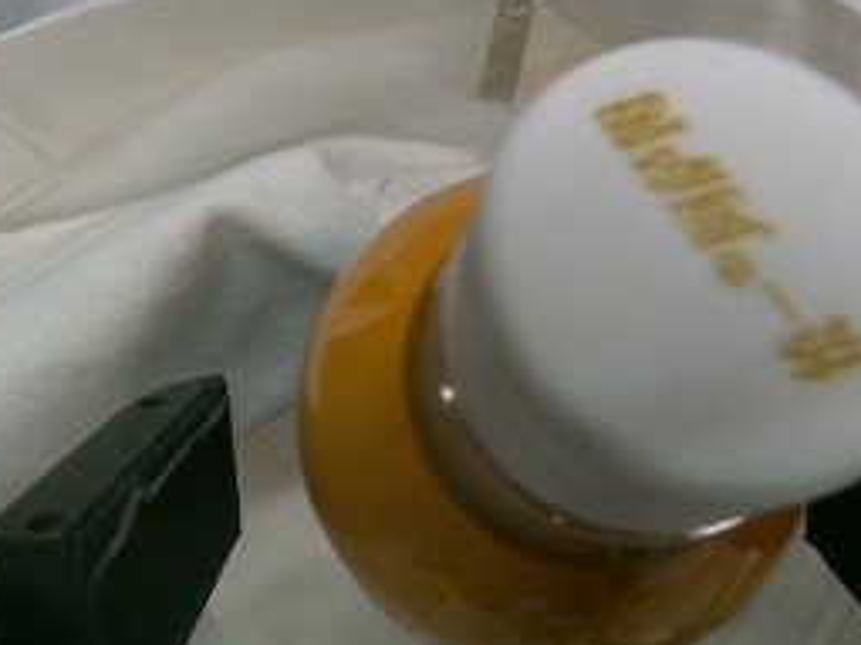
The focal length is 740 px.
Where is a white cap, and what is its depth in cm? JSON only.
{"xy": [697, 302], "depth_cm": 4.1}
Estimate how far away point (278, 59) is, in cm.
15.4
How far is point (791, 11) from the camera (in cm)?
11.7
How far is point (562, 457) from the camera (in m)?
0.039
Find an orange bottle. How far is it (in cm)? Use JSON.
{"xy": [633, 342], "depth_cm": 4.1}
